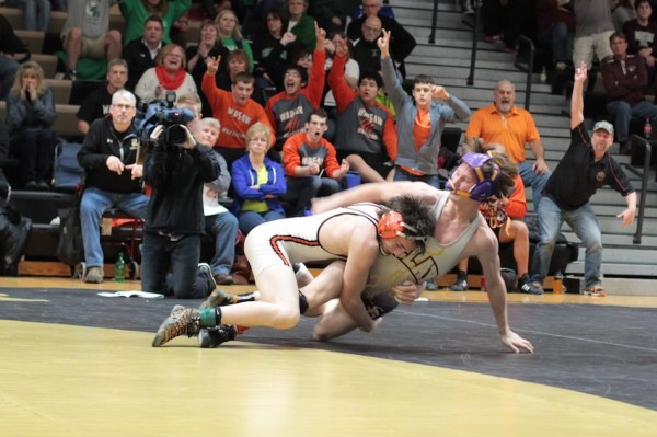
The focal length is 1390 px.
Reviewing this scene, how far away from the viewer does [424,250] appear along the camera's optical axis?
6.24 metres

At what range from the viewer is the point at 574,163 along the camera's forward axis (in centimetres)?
1197

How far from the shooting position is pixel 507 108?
12.8 metres

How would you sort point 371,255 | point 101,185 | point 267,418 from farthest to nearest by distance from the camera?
point 101,185
point 371,255
point 267,418

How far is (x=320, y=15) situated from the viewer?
1450cm

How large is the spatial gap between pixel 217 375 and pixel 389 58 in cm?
663

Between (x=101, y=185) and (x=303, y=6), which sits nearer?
(x=101, y=185)

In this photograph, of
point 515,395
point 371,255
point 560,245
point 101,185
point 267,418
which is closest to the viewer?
point 267,418

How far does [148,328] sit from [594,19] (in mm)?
9548

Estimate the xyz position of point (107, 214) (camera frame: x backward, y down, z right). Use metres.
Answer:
(-10.76, -0.03, -1.71)

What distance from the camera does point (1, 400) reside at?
14.8 ft

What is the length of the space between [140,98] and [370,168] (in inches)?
83.7

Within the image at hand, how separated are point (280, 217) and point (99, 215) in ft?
5.30

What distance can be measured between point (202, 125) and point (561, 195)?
152 inches

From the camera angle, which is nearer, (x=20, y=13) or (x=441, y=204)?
(x=441, y=204)

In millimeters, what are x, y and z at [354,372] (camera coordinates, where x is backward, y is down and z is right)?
(-5598, 622, 104)

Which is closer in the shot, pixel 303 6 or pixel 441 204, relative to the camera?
pixel 441 204

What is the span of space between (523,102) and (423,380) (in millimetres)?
10205

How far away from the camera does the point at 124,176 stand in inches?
416

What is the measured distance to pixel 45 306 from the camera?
8094 mm

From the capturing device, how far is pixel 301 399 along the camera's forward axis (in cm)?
481

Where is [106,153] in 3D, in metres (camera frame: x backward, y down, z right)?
(-10.43, -0.49, -1.67)

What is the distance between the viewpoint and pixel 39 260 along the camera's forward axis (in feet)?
36.8
